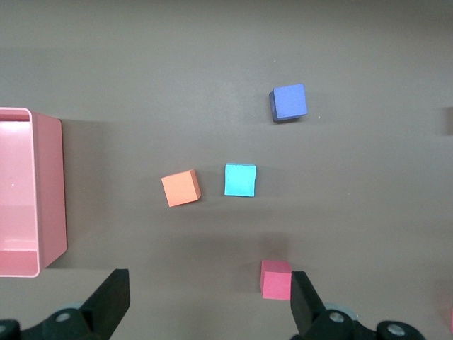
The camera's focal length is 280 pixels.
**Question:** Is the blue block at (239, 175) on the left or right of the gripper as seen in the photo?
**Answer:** Right, as far as I can tell.

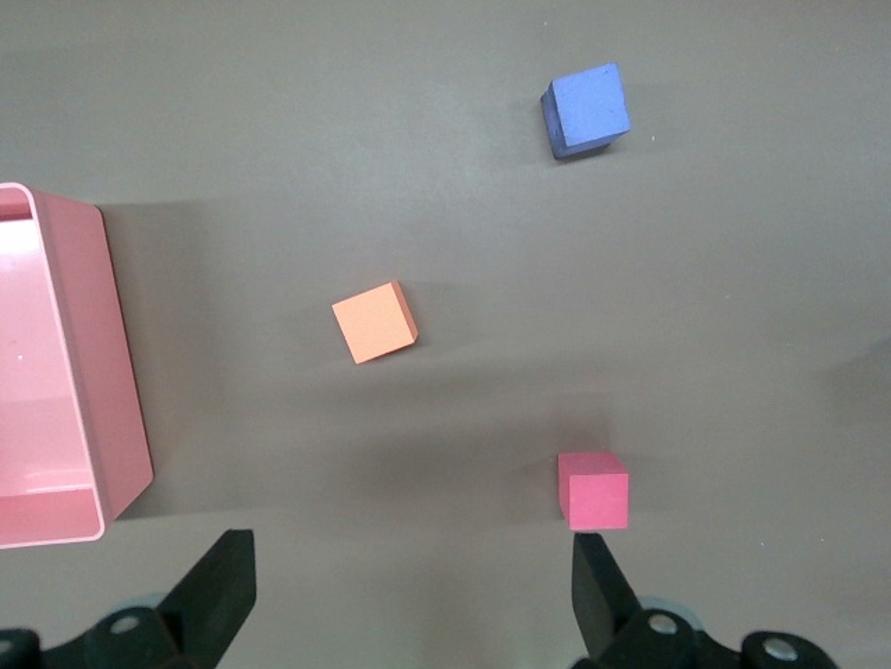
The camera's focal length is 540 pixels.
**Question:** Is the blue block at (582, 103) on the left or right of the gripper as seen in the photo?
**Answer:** Right, as far as I can tell.

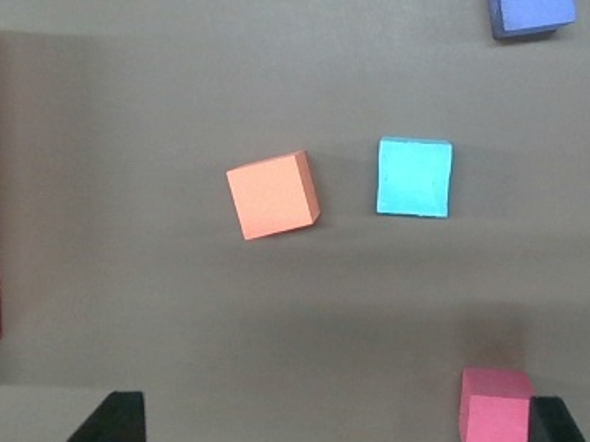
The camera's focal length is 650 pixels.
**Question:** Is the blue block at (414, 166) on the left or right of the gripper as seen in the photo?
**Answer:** Right, as far as I can tell.

